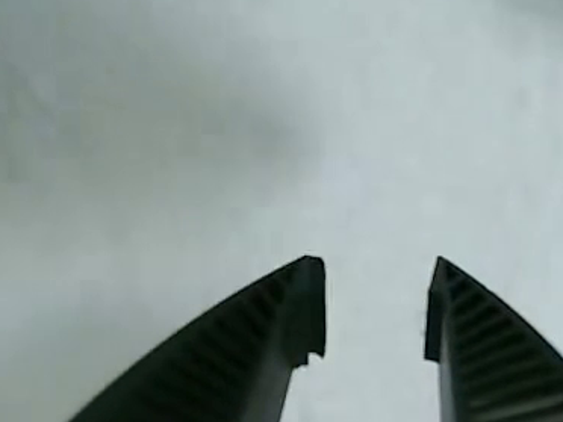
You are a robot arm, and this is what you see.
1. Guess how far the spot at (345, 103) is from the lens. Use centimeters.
Approximately 16.5 centimeters.
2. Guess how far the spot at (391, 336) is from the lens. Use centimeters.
Approximately 17.4 centimeters.
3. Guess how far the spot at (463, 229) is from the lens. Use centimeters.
Approximately 17.3 centimeters.
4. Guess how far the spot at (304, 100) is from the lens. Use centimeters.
Approximately 16.3 centimeters.
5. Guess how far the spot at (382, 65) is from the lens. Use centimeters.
Approximately 16.4 centimeters.
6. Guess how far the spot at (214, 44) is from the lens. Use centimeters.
Approximately 15.9 centimeters.
